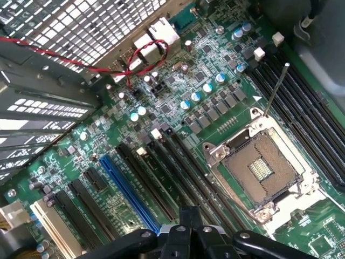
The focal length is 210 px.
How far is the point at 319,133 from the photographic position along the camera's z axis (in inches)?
7.78

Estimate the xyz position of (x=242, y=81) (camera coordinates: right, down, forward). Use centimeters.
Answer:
(6.8, -4.9, 20.3)

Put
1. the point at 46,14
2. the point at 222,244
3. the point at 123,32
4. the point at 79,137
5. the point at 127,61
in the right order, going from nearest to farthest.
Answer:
the point at 222,244 → the point at 46,14 → the point at 123,32 → the point at 127,61 → the point at 79,137

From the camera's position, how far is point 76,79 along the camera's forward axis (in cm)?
18.2

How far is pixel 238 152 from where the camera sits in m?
0.203

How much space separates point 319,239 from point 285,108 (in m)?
0.129

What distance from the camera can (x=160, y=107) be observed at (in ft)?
0.691

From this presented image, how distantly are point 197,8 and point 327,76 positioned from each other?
136mm

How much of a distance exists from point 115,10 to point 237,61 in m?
0.120

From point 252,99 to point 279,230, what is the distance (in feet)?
0.425

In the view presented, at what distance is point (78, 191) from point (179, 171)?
102mm

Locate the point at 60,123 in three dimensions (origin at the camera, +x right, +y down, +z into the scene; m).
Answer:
(-0.100, -0.008, 0.189)

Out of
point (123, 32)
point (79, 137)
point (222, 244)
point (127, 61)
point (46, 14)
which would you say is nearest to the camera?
point (222, 244)

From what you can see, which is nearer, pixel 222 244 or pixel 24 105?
pixel 222 244

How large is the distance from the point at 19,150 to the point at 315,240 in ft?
0.936

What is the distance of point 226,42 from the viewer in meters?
0.204

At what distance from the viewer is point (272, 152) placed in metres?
0.201

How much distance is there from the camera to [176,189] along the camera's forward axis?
207mm

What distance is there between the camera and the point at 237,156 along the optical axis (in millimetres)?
203

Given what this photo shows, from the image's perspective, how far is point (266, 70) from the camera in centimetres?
19.6

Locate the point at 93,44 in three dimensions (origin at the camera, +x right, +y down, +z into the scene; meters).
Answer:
(-0.058, -0.065, 0.156)

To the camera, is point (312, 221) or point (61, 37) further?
point (312, 221)
